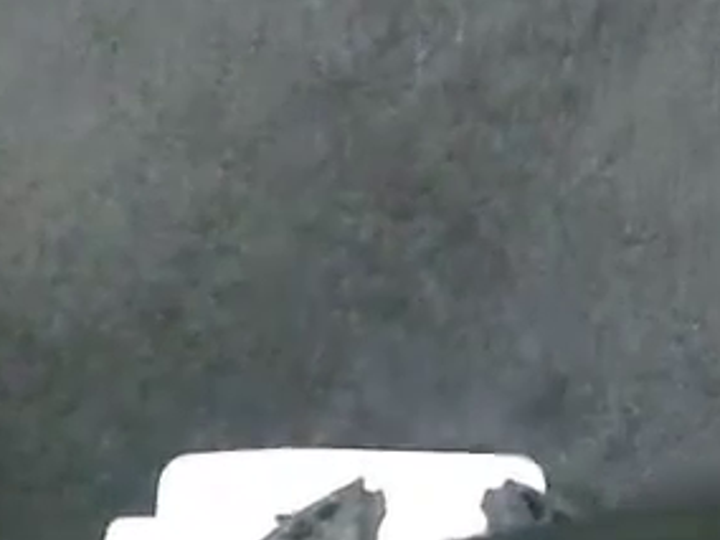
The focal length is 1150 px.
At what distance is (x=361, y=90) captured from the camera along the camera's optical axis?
0.180 meters

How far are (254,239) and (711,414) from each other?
7.1 cm

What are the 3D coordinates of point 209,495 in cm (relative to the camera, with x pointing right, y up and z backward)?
(-1.8, -2.7, -14.1)

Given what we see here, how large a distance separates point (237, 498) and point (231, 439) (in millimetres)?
25

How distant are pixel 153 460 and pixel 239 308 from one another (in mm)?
25

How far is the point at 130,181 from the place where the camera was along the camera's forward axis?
17.8cm

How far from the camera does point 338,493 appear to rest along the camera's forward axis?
0.129 meters

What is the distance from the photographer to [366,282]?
17.0cm

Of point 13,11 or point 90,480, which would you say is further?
point 13,11

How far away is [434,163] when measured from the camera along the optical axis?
0.573ft

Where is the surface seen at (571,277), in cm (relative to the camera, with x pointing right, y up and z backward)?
(3.1, -0.1, -16.7)

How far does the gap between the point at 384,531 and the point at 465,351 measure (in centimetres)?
4.6

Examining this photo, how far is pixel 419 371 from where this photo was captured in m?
0.165

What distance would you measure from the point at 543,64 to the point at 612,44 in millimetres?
11

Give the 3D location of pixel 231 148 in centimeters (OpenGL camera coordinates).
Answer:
(-1.9, 1.8, -17.9)

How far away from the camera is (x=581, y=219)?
0.170 metres

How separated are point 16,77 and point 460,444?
0.087 meters

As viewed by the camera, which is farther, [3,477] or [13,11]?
[13,11]

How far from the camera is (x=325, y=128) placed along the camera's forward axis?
0.178 metres

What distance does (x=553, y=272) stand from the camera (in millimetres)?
167
